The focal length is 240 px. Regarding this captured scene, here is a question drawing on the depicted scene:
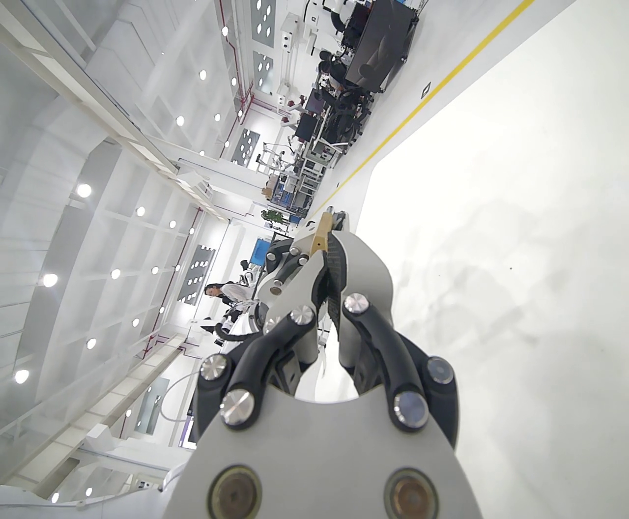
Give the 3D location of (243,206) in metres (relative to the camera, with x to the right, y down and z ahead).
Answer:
(-1.951, -1.028, 6.101)

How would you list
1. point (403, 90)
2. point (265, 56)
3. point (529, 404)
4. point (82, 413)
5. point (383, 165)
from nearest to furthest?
point (529, 404) < point (383, 165) < point (403, 90) < point (82, 413) < point (265, 56)

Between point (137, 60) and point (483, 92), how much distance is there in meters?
4.799

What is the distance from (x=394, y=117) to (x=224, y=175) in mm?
3640

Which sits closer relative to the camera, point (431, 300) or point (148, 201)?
point (431, 300)

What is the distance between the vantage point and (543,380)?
0.474 feet

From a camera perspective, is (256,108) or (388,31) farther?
(256,108)

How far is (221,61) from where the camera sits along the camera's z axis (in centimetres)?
500.7

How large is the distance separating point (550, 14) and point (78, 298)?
5.740m

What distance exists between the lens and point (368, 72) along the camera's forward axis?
3143mm

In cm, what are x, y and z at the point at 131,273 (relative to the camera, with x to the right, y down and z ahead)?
(-369.1, 55.1, 448.5)

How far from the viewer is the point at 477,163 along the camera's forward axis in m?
0.266

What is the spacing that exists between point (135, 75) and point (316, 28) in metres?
2.727

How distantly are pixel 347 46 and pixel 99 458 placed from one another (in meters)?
7.059

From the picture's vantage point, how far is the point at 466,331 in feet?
0.706

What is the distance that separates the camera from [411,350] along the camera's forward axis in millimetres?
78

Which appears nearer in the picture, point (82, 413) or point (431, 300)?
point (431, 300)

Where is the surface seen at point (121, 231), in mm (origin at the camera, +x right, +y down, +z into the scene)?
(-3472, -259, 3973)

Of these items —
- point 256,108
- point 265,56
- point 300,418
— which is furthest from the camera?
point 256,108

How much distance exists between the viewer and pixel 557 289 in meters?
0.154

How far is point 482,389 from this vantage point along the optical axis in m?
0.183

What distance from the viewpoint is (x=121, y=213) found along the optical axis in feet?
12.736

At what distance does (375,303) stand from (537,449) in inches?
6.25
